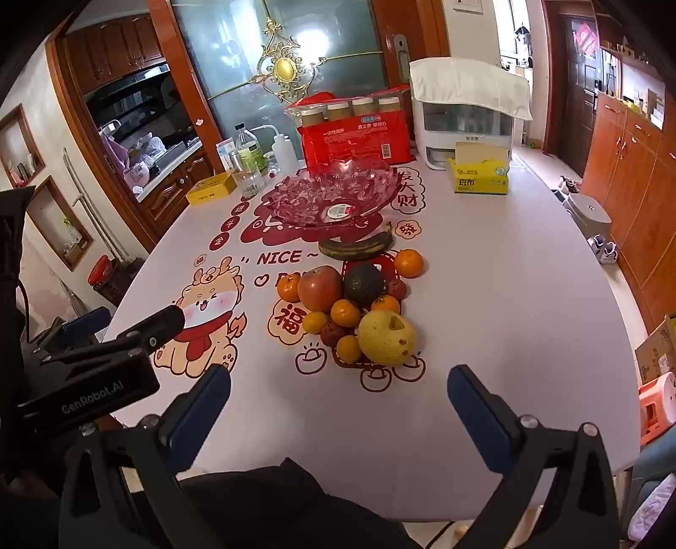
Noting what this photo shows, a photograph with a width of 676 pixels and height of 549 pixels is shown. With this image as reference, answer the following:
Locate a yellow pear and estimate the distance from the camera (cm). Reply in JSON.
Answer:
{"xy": [387, 337], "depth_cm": 27.7}

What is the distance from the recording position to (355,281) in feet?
1.14

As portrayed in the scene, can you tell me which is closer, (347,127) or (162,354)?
(162,354)

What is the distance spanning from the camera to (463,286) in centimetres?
36.2

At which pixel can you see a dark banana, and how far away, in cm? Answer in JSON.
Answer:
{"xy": [356, 247], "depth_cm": 41.7}

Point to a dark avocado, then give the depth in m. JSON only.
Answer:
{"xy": [363, 284], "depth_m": 0.343}

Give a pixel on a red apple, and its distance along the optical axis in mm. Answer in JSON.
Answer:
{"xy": [320, 288], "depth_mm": 353}

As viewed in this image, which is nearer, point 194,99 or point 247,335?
point 247,335

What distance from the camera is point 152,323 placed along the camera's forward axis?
0.11 m

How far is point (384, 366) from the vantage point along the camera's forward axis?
0.32 meters

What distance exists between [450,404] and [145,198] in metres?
1.76

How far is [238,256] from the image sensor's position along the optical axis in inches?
20.40

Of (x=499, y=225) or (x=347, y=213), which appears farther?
(x=347, y=213)

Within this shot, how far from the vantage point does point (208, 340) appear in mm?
399

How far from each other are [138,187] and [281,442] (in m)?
1.63

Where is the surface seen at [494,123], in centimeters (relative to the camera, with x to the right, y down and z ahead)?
(37.5, -40.4, 43.9)

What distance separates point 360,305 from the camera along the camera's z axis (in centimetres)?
35.4

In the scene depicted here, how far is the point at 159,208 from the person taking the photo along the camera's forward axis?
132.0 cm

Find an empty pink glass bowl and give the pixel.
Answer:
(334, 194)

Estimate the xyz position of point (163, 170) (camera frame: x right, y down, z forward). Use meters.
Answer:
(-1.191, -0.815, 1.313)

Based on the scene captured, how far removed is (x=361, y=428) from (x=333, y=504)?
0.10 meters

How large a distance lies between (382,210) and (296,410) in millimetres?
412
